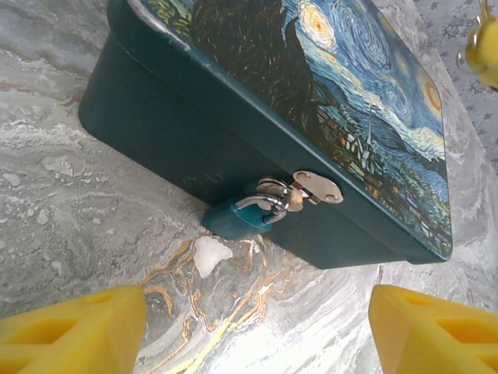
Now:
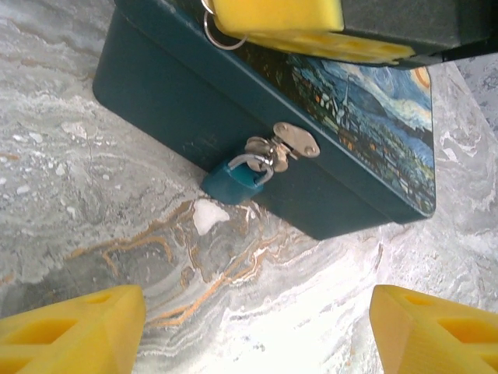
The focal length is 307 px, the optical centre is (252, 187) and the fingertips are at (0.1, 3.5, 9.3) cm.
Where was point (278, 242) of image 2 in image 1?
[283, 276]
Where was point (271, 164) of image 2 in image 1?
[285, 207]
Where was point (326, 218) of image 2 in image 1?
[335, 252]
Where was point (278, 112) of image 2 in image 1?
[302, 160]
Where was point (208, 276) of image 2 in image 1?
[212, 324]
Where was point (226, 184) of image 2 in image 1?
[231, 221]
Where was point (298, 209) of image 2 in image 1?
[305, 242]
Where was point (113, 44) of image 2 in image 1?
[108, 75]
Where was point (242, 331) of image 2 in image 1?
out of view
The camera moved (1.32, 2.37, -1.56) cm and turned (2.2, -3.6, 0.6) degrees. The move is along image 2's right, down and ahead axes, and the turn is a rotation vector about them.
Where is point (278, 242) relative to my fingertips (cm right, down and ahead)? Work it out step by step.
In image 1: (283, 276)
Lens distortion: small
With the camera's turn undone = (283, 276) rotated by (-2.2, 3.6, -0.6) degrees = (304, 289)
Shift in y = 289 - 242 = 47 px
Pixels from centre = 289 - 187 = 102 px
Depth = (focal length * move down - pixels from centre * move ahead) / shift = (307 * 2.37 - 102 * (-1.56)) / 47 = (727.59 - (-159.12)) / 47 = 886.71 / 47 = 18.9 cm
Right of the camera = (x - centre x) * depth / focal length = (278 - 252) * 18.9 / 307 = 1.6 cm
Down from the camera = (y - centre y) * depth / focal length = (242 - 187) * 18.9 / 307 = 3.4 cm
From the fingertips = (right, down, depth) - fingertips = (1.6, 3.4, 18.9) - (0.1, 3.5, 9.3) = (1.5, -0.1, 9.6) cm
If I closed now, would that point be between the fingertips? no
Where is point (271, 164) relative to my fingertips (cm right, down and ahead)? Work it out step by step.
In image 1: (285, 207)
Lens distortion: small
With the camera's turn undone = (285, 207) rotated by (-2.2, 3.6, -0.6) degrees = (305, 219)
Shift in y = 219 - 164 = 55 px
Pixels from centre = 219 - 187 = 32 px
Depth = (focal length * move down - pixels from centre * move ahead) / shift = (307 * 2.37 - 32 * (-1.56)) / 55 = (727.59 - (-49.92)) / 55 = 777.51 / 55 = 14.1 cm
Right of the camera = (x - centre x) * depth / focal length = (271 - 252) * 14.1 / 307 = 0.9 cm
Down from the camera = (y - centre y) * depth / focal length = (164 - 187) * 14.1 / 307 = -1.1 cm
From the fingertips = (right, down, depth) - fingertips = (0.9, -1.1, 14.1) - (0.1, 3.5, 9.3) = (0.8, -4.6, 4.8) cm
If I closed now, would that point be between the fingertips? no
